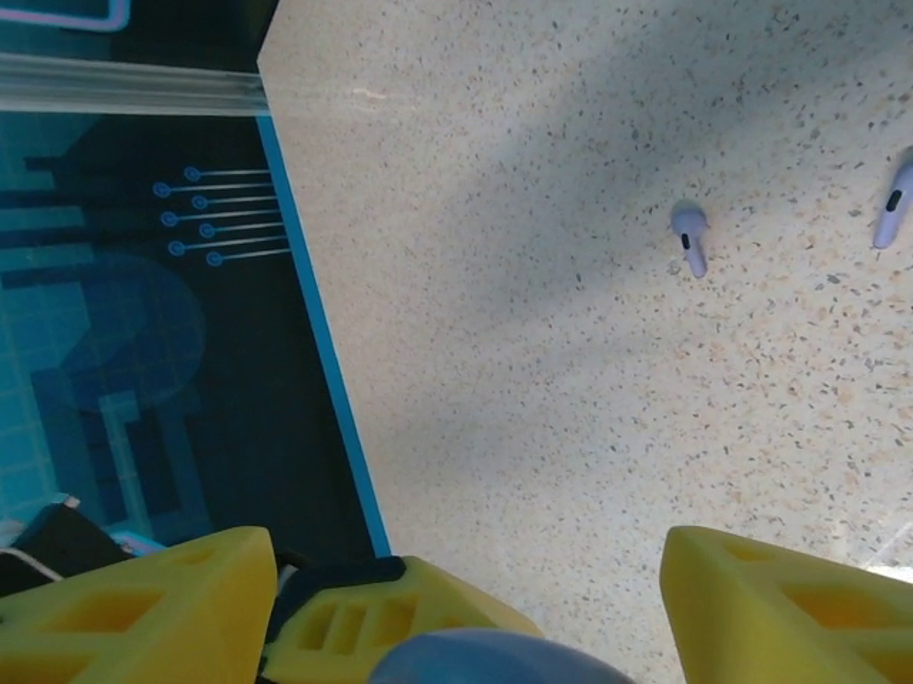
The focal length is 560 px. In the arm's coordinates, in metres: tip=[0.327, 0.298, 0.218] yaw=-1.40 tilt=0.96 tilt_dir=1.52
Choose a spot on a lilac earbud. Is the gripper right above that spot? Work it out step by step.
Lilac earbud: at (689, 235)
Where the gripper would land: (911, 346)
Gap right in the image ≈ -0.087 m
Gap up in the image ≈ 0.036 m
Image right, in the arm's axes = (cos(yaw), sin(yaw)) = (cos(-1.40), sin(-1.40)) = (0.170, -0.985)
Image up, in the arm's axes = (-sin(yaw), cos(yaw)) = (0.985, 0.170)
Move = gap right * image right + gap up * image up = -0.087 * (0.170, -0.985) + 0.036 * (0.985, 0.170) = (0.021, 0.092) m
New position = tip + move = (0.327, 0.298) + (0.021, 0.092) = (0.348, 0.390) m
Distance to move = sqrt(0.021^2 + 0.092^2) = 0.094 m
Lined up (within 0.02 m)? 0.094 >= 0.02, so no
